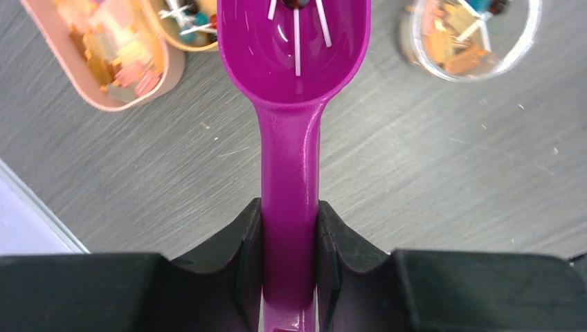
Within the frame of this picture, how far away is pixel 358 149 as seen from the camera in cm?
30.4

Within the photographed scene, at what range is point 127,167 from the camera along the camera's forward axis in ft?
1.132

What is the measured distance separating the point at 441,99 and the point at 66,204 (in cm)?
45.0

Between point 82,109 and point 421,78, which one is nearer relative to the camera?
point 421,78

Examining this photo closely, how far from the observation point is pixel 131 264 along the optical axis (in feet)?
0.110

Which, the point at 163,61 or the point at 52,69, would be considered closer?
the point at 163,61

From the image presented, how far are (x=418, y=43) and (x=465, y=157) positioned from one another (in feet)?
0.396

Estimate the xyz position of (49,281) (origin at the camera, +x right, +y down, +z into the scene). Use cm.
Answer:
(-2.6, 1.2, 3.2)

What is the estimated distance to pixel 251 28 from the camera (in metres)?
0.122

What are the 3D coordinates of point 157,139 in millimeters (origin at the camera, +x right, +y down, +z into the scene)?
(-150, -32, 329)

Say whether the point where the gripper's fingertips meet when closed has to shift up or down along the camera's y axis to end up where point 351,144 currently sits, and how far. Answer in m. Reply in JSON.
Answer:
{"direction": "up", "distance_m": 0.041}

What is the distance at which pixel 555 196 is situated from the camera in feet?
0.961

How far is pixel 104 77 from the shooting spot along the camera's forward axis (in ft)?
0.974

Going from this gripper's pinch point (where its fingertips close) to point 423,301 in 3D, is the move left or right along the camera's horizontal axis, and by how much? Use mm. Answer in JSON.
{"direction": "right", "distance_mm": 16}

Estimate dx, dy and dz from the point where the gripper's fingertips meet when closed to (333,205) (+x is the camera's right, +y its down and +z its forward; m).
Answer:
(0.047, 0.023, 0.177)

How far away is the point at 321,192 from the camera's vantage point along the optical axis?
32.4cm

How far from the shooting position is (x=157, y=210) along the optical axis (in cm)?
35.8

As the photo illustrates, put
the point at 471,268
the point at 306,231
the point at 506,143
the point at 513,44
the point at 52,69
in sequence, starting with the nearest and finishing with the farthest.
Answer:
the point at 471,268, the point at 306,231, the point at 513,44, the point at 506,143, the point at 52,69

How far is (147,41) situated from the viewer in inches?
11.26

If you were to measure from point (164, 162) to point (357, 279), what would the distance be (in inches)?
13.09

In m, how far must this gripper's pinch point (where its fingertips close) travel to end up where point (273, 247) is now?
0.036

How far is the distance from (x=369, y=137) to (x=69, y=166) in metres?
0.350

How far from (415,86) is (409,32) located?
1.93 inches

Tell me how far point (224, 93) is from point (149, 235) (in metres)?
0.205

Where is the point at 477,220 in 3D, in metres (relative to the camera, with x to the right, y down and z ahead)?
(0.193, 0.055, 0.311)

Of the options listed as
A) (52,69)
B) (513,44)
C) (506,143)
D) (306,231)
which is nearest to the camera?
(306,231)

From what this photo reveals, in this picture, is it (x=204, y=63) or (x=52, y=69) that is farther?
(x=52, y=69)
